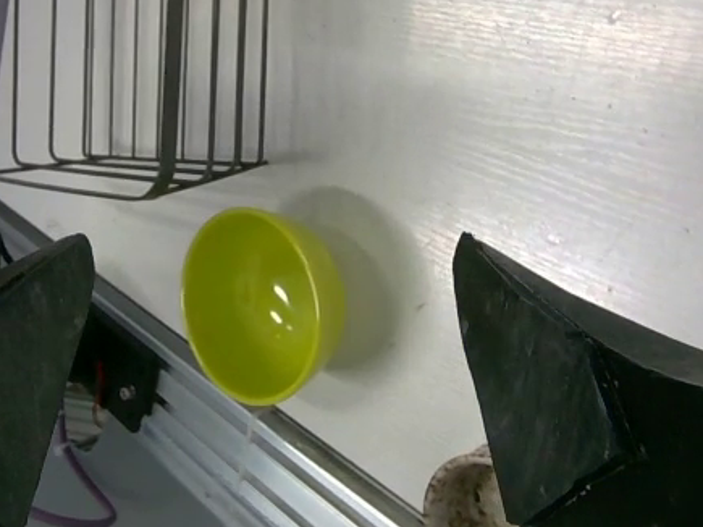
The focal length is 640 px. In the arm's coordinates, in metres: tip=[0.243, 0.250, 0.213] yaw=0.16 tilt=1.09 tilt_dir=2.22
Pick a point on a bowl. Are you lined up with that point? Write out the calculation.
Bowl: pixel (264, 291)
Going straight down, the gripper lands at: (573, 223)
Gap right in the picture ≈ -0.183 m
Gap up in the picture ≈ -0.048 m
Picture right, in the arm's axes = (cos(yaw), sin(yaw)) = (cos(0.16), sin(0.16)) = (0.987, 0.159)
Picture up, in the arm's axes = (-sin(yaw), cos(yaw)) = (-0.159, 0.987)
Move = gap right · picture right + gap up · picture up = -0.183 · (0.987, 0.159) + (-0.048) · (-0.159, 0.987) = (-0.173, -0.076) m
Target = tip + move = (0.243, 0.250) + (-0.173, -0.076) = (0.070, 0.174) m
Length of the move = √((-0.173)² + (-0.076)²) = 0.189 m
Lined up (within 0.02 m)? 0.189 ≥ 0.02, so no
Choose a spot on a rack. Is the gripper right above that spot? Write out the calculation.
Rack: pixel (173, 112)
Going straight down, the gripper lands at: (573, 223)
Gap right in the picture ≈ -0.157 m
Gap up in the picture ≈ 0.055 m
Picture right, in the arm's axes = (cos(yaw), sin(yaw)) = (cos(0.16), sin(0.16)) = (0.987, 0.159)
Picture up, in the arm's axes = (-sin(yaw), cos(yaw)) = (-0.159, 0.987)
Move = gap right · picture right + gap up · picture up = -0.157 · (0.987, 0.159) + 0.055 · (-0.159, 0.987) = (-0.164, 0.029) m
Target = tip + move = (0.243, 0.250) + (-0.164, 0.029) = (0.079, 0.279) m
Length of the move = √((-0.164)² + 0.029²) = 0.167 m
Lined up (within 0.02 m)? 0.167 ≥ 0.02, so no
